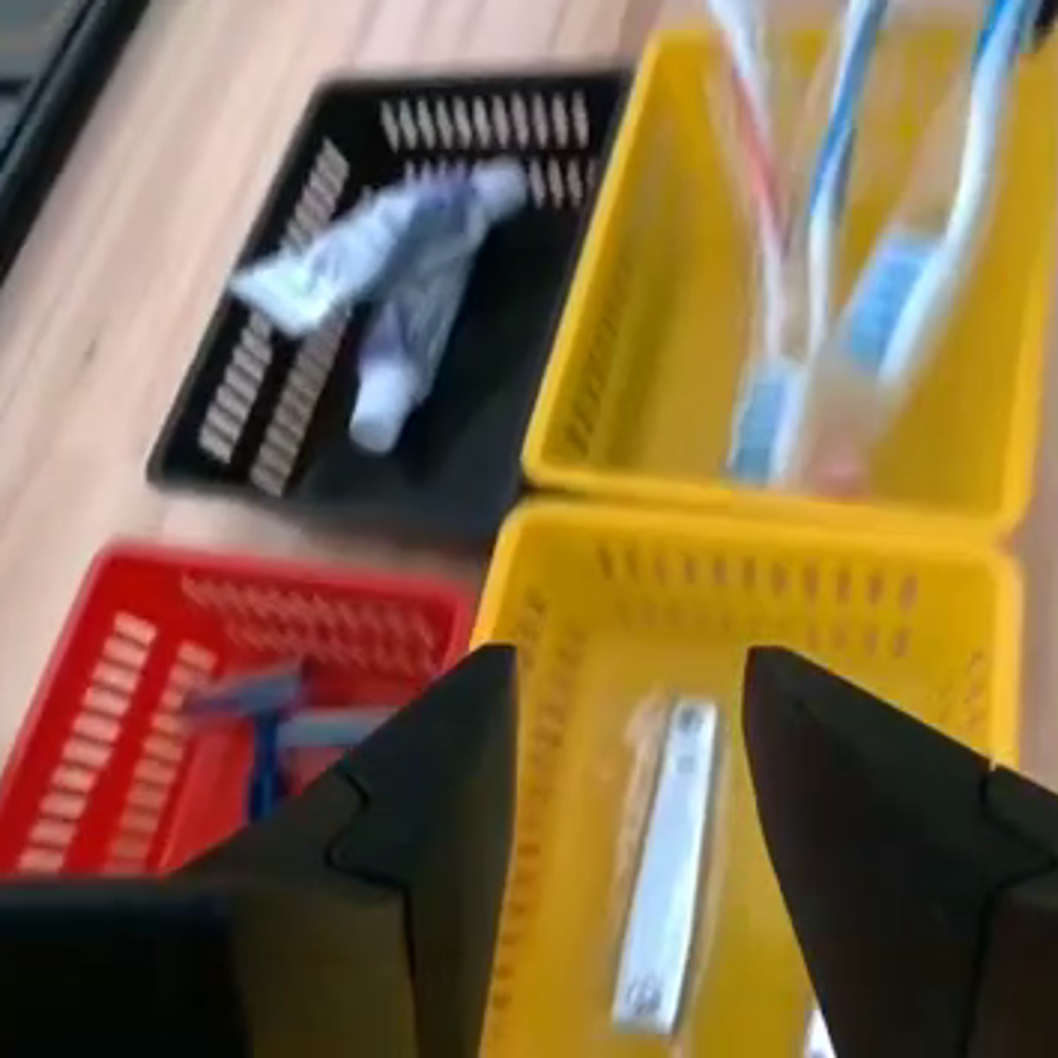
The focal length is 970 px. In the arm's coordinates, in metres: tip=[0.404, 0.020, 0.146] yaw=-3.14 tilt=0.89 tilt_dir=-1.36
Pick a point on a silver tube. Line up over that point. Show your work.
Silver tube: pixel (661, 853)
Where the gripper would land: (748, 898)
Offset right in the picture ≈ -0.019 m
Offset up in the picture ≈ 0.010 m
Picture right, in the arm's axes = (cos(yaw), sin(yaw)) = (cos(-3.14), sin(-3.14)) = (-1.000, -0.002)
Picture up, in the arm's axes = (-sin(yaw), cos(yaw)) = (0.002, -1.000)
Move = offset right × picture right + offset up × picture up = -0.019 × (-1.000, -0.002) + 0.010 × (0.002, -1.000) = (0.019, -0.010) m
New position = tip + move = (0.404, 0.020) + (0.019, -0.010) = (0.423, 0.010) m
Distance to move = √(0.019² + (-0.010)²) = 0.021 m
Lined up already (within 0.02 m)? 0.021 ≥ 0.02, so no
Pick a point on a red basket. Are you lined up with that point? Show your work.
Red basket: pixel (228, 715)
Where the gripper would land: (748, 898)
Offset right in the picture ≈ -0.142 m
Offset up in the picture ≈ 0.054 m
Picture right, in the arm's axes = (cos(yaw), sin(yaw)) = (cos(-3.14), sin(-3.14)) = (-1.000, -0.002)
Picture up, in the arm's axes = (-sin(yaw), cos(yaw)) = (0.002, -1.000)
Move = offset right × picture right + offset up × picture up = -0.142 × (-1.000, -0.002) + 0.054 × (0.002, -1.000) = (0.142, -0.054) m
New position = tip + move = (0.404, 0.020) + (0.142, -0.054) = (0.546, -0.034) m
Distance to move = √(0.142² + (-0.054)²) = 0.152 m
Lined up (within 0.02 m)? 0.152 ≥ 0.02, so no
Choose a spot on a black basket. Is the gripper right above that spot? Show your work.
Black basket: pixel (378, 282)
Where the gripper would land: (748, 898)
Offset right in the picture ≈ -0.088 m
Offset up in the picture ≈ 0.172 m
Picture right, in the arm's axes = (cos(yaw), sin(yaw)) = (cos(-3.14), sin(-3.14)) = (-1.000, -0.002)
Picture up, in the arm's axes = (-sin(yaw), cos(yaw)) = (0.002, -1.000)
Move = offset right × picture right + offset up × picture up = -0.088 × (-1.000, -0.002) + 0.172 × (0.002, -1.000) = (0.088, -0.172) m
New position = tip + move = (0.404, 0.020) + (0.088, -0.172) = (0.492, -0.152) m
Distance to move = √(0.088² + (-0.172)²) = 0.193 m
Lined up (within 0.02 m)? 0.193 ≥ 0.02, so no
